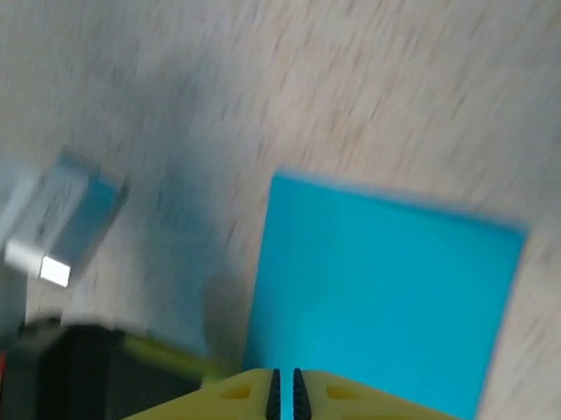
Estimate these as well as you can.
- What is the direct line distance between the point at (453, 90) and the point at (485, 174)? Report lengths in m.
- ~0.027 meters.
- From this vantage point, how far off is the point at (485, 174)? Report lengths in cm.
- ~13.2 centimeters.
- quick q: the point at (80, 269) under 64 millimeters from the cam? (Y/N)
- N.
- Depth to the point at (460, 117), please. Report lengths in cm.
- ~13.6 centimeters.
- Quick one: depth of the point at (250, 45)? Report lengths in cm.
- ~19.2 centimeters.
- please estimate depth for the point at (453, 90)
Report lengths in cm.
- ~13.7 centimeters.
